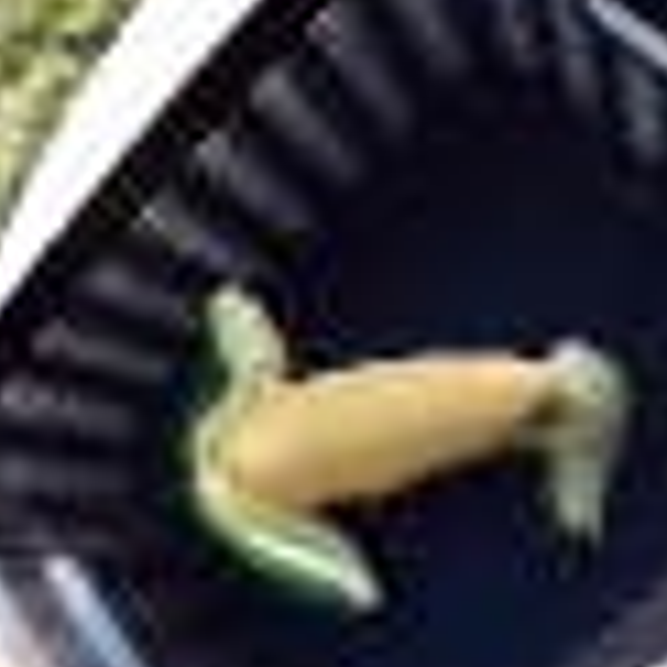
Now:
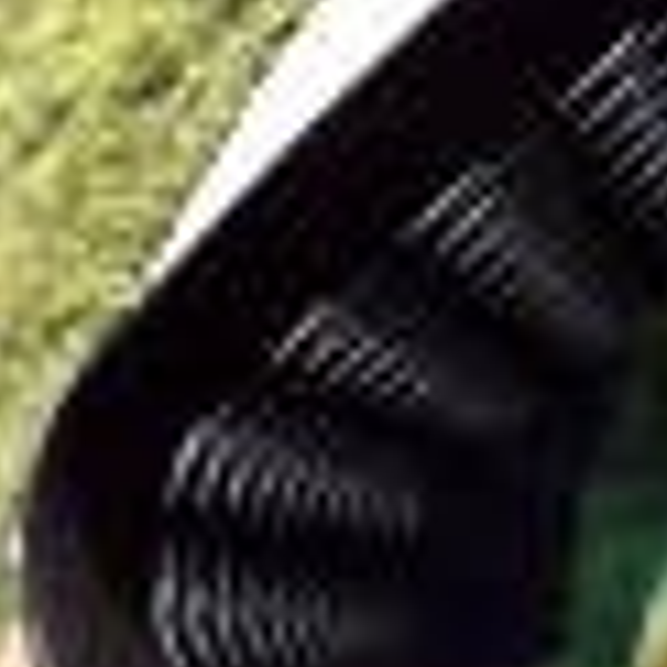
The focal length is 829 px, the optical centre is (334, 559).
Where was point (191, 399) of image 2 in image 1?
[5, 372]
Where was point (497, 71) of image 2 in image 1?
[107, 226]
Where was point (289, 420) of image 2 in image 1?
[51, 379]
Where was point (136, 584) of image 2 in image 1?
out of view
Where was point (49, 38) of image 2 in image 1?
out of view
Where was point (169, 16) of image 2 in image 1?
out of view
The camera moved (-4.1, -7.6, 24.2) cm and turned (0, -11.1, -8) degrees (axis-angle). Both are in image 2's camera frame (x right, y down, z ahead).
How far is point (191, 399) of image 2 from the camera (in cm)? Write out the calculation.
In image 1: (5, 372)
Lens distortion: too large to triangulate
Depth ≈ 18.0 cm
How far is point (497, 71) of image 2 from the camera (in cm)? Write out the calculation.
In image 1: (107, 226)
Lens distortion: too large to triangulate
Depth ≈ 13.6 cm
